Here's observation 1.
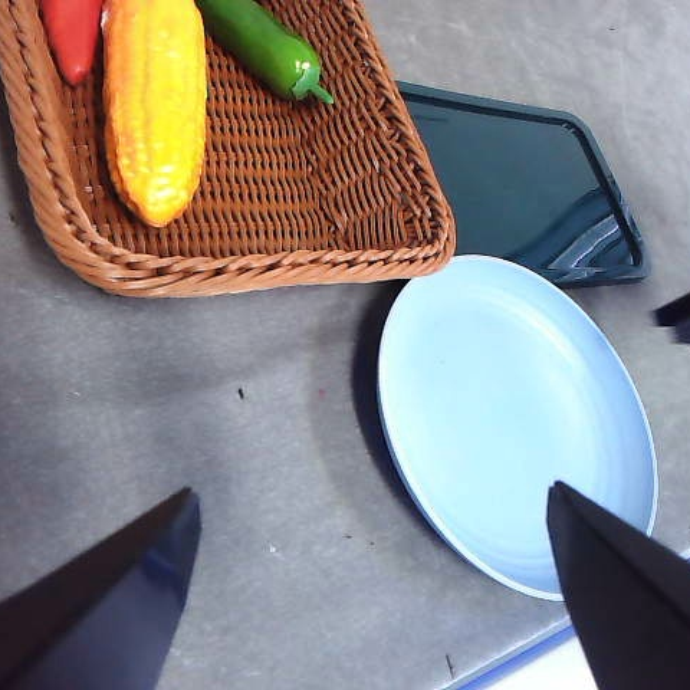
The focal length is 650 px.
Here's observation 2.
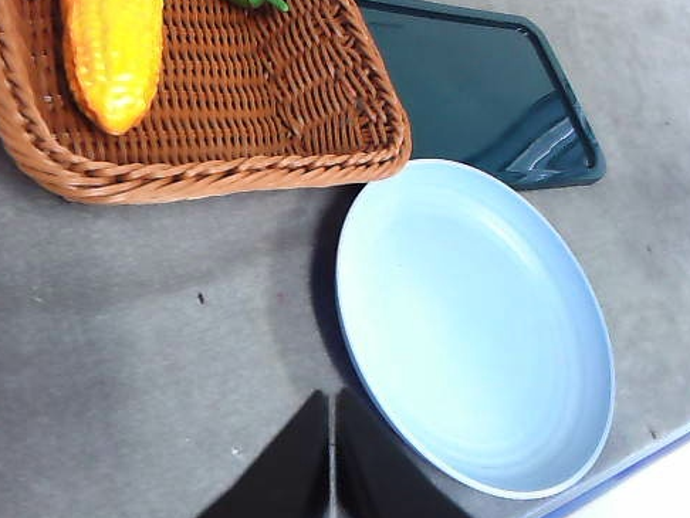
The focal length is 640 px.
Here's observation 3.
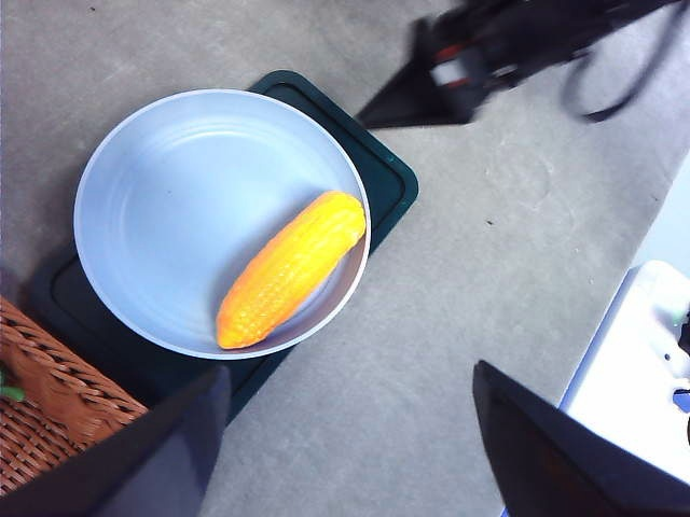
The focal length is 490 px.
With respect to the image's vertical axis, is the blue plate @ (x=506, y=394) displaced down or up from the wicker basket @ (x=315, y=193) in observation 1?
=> Down
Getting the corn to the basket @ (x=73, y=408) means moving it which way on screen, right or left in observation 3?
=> Left
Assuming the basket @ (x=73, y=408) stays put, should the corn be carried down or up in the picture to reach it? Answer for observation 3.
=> Down
